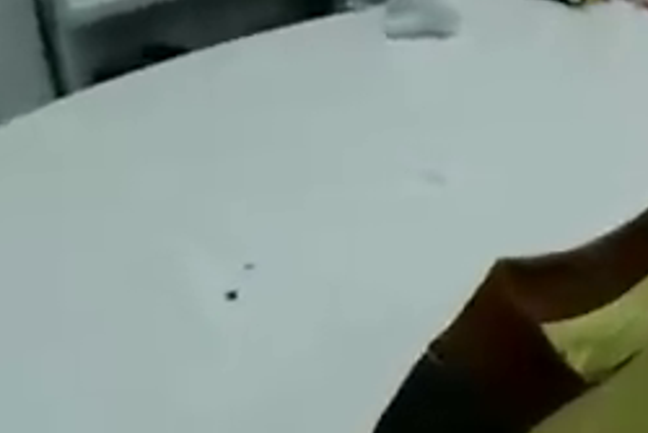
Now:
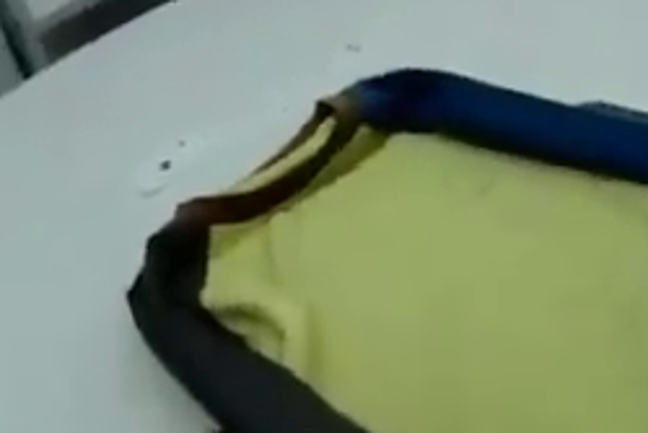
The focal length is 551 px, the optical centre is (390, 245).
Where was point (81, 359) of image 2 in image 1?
out of view
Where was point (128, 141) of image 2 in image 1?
[179, 234]
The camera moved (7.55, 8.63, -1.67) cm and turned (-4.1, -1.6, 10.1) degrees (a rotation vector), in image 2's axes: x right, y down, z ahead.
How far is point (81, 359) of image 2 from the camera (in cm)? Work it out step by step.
Same point in image 1: out of view, so can't triangulate
Depth ~ 27.1 cm
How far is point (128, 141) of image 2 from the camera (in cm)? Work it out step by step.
Same point in image 1: (179, 234)
Lens distortion: too large to triangulate
Depth ~ 46.6 cm
